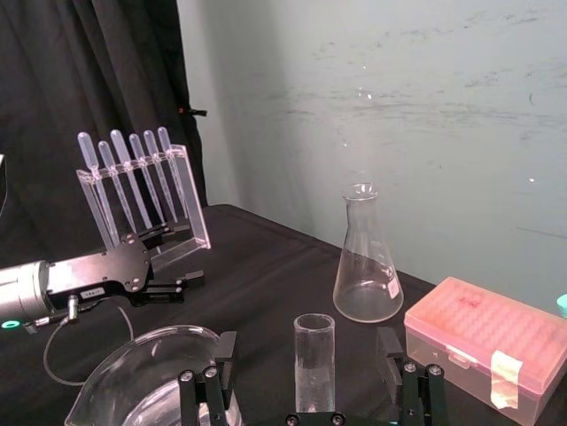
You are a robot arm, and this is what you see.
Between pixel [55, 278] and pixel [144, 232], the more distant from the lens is pixel [144, 232].
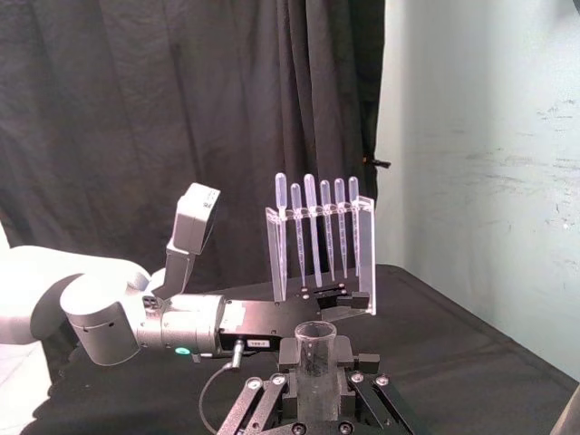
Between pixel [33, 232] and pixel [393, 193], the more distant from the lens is pixel [393, 193].
